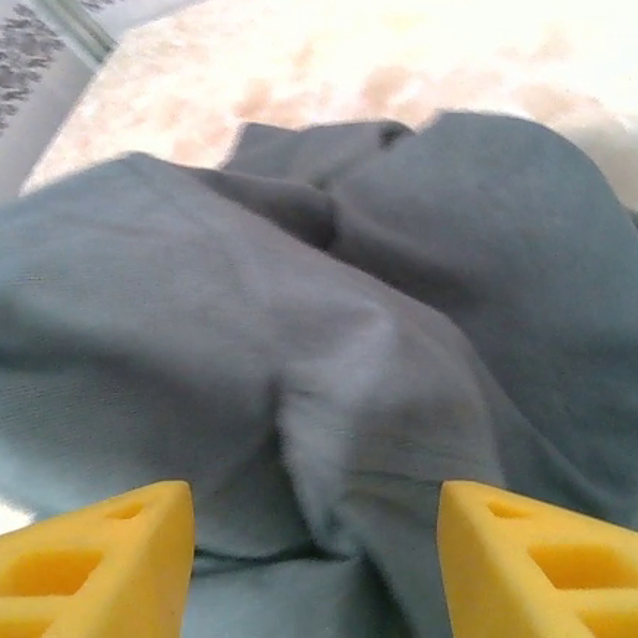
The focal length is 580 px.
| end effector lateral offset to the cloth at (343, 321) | 0.3 inches right |
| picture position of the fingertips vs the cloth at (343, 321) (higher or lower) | lower |
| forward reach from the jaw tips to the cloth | 1.9 inches |
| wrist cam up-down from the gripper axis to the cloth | 0.3 inches up |
